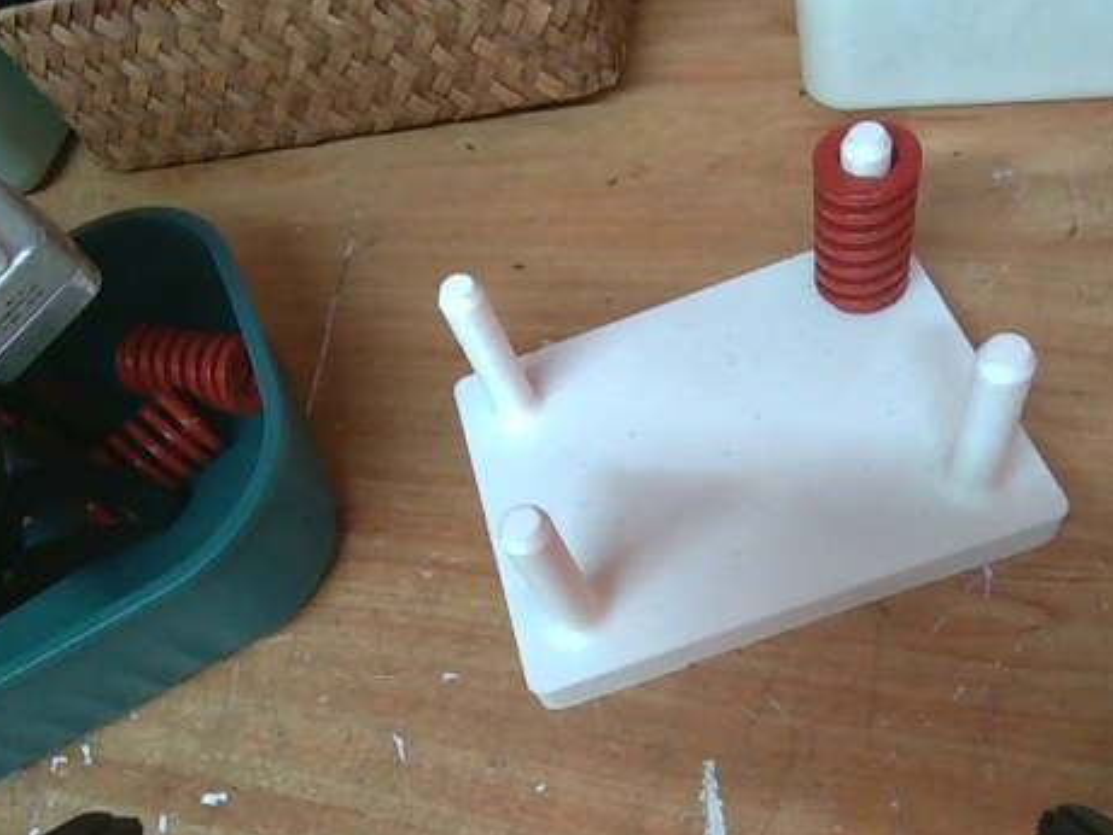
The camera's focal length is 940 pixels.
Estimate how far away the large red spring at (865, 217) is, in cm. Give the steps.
Physical size ~ 2.8 cm
Opposite edges: (814, 217), (913, 217)
Apparent size = 913 - 814 = 99 px
Distance from the camera = focal length * physical size / apparent size = 940 * 2.8 / 99 = 26.6 cm
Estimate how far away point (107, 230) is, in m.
0.328
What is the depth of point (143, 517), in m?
0.324
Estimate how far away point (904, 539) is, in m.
0.264
